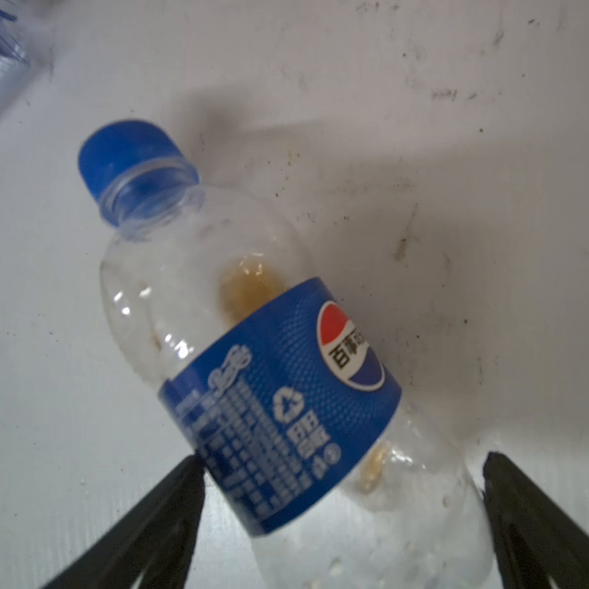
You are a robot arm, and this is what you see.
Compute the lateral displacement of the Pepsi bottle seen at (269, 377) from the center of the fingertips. That's 0.7 inches to the left.
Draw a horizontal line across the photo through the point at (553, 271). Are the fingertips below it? Yes.
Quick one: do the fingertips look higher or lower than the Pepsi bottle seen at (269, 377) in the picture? The fingertips are lower in the picture.
